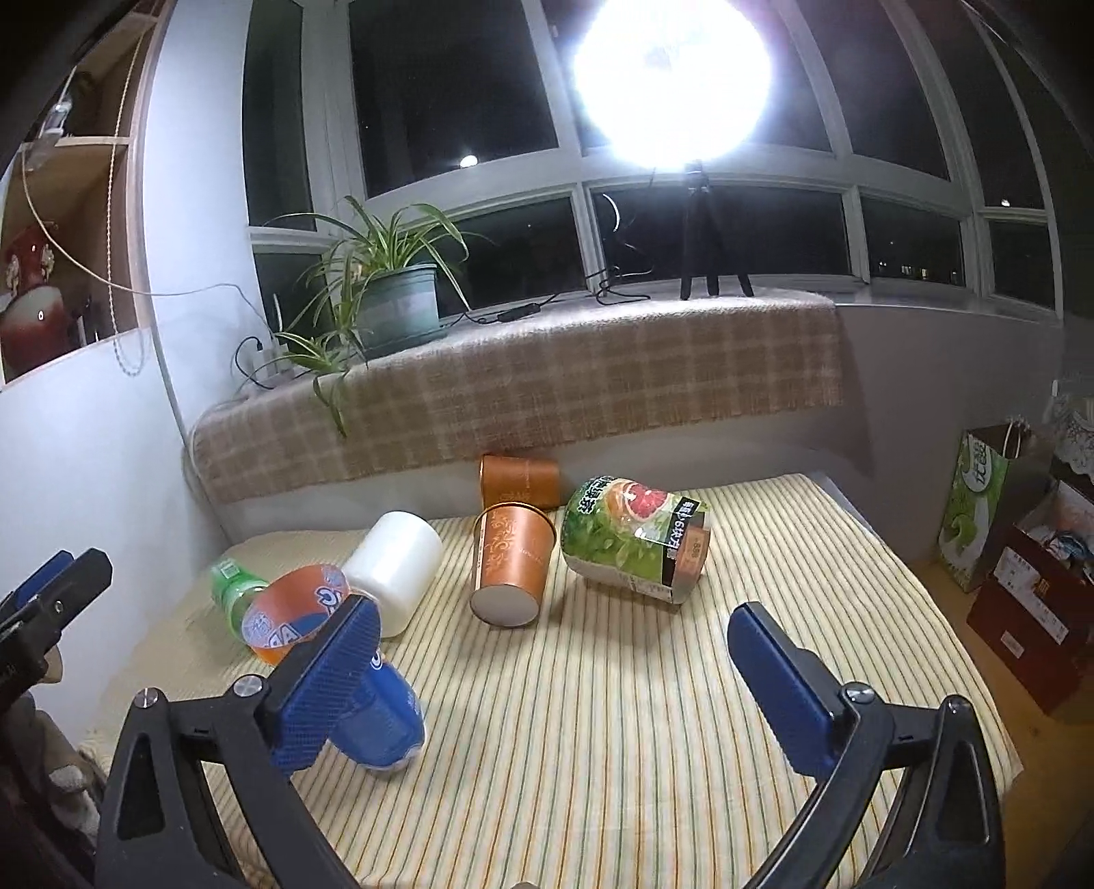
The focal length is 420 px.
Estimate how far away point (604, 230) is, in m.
1.138
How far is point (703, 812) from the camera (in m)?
0.165
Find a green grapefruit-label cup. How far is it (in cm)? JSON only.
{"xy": [633, 541], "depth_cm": 30.5}
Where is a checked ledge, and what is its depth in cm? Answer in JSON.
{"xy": [548, 390], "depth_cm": 47.7}
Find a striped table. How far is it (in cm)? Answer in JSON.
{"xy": [615, 719], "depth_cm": 23.9}
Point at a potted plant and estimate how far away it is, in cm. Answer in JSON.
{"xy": [390, 300], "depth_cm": 56.2}
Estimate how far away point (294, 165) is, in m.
0.929
